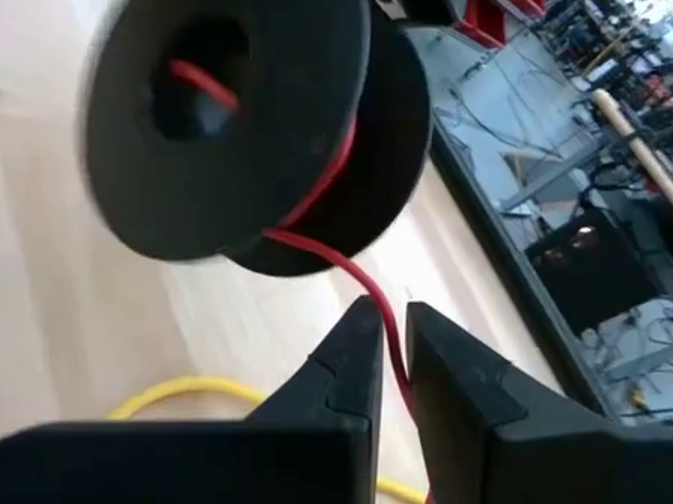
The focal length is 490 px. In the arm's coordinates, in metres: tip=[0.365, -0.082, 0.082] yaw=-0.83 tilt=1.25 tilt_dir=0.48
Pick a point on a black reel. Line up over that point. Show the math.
Black reel: at (202, 172)
Spot straight below the gripper: (213, 449)
Offset right in the picture ≈ -0.051 m
Offset up in the picture ≈ 0.006 m
Picture right, in the arm's axes = (cos(yaw), sin(yaw)) = (cos(-0.83), sin(-0.83)) = (0.675, -0.738)
Picture up, in the arm's axes = (-sin(yaw), cos(yaw)) = (0.738, 0.675)
Move = offset right · picture right + offset up · picture up = -0.051 · (0.675, -0.738) + 0.006 · (0.738, 0.675) = (-0.030, 0.042) m
Target = tip + move = (0.365, -0.082) + (-0.030, 0.042) = (0.335, -0.040) m
Distance to move = √((-0.030)² + 0.042²) = 0.052 m
Lined up before the move (within 0.02 m)? 0.052 ≥ 0.02, so no
